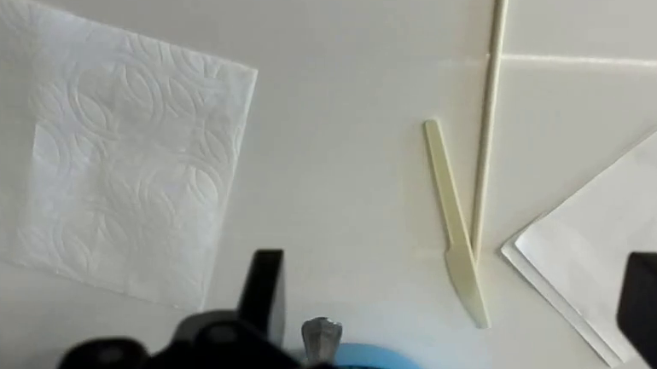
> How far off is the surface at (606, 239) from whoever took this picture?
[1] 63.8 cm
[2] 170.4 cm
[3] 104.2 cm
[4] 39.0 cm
4
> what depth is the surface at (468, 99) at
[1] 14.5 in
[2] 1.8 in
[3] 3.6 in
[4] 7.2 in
1
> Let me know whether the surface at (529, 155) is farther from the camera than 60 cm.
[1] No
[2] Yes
1
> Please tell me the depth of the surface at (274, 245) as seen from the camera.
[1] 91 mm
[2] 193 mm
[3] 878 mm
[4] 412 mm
4
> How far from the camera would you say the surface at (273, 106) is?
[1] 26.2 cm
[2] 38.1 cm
2
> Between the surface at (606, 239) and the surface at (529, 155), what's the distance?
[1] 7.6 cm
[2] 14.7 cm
1
